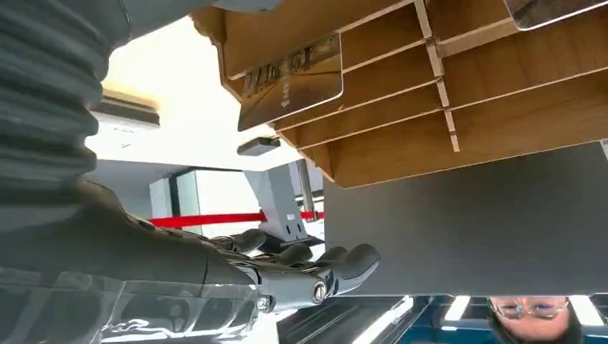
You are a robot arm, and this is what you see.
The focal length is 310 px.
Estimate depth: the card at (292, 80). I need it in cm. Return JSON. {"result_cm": 14.5}
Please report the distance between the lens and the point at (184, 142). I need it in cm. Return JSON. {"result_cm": 50.9}
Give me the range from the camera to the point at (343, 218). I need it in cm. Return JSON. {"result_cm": 35.7}
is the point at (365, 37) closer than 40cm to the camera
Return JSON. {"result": true}
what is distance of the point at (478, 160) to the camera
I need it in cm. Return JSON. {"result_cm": 22.3}
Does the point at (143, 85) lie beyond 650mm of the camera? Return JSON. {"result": false}
